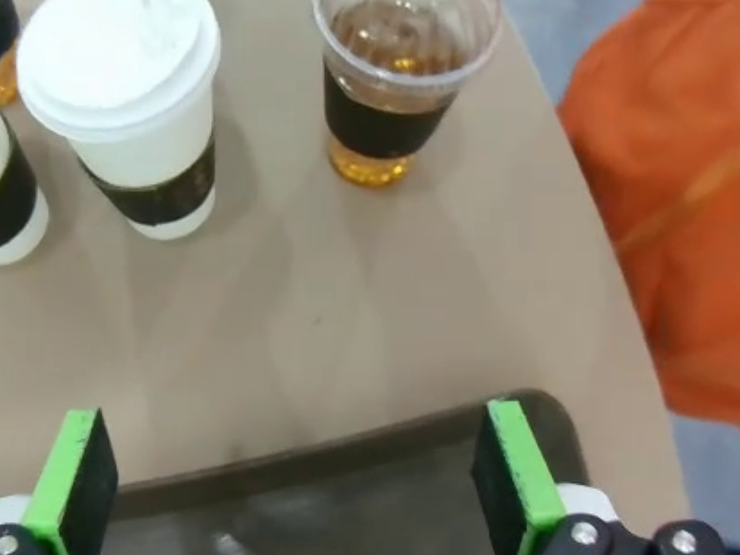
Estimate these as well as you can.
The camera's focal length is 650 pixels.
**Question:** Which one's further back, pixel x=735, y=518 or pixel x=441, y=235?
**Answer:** pixel x=735, y=518

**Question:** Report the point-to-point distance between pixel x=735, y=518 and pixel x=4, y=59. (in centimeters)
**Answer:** 165.6

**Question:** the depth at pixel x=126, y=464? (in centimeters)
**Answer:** 34.1

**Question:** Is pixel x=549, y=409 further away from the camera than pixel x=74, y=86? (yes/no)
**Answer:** Yes

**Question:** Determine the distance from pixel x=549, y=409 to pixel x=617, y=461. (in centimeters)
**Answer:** 7.1

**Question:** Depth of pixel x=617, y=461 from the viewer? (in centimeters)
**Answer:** 38.0

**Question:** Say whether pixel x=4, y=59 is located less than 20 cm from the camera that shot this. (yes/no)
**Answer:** No

